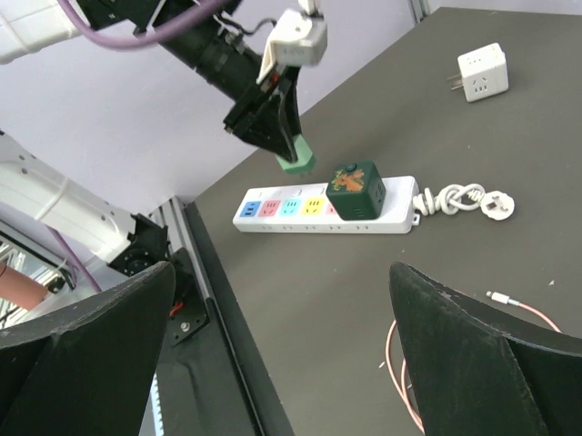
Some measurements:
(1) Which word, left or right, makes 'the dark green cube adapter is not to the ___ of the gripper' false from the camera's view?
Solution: right
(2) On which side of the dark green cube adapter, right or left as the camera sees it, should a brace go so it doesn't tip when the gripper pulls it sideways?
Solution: left
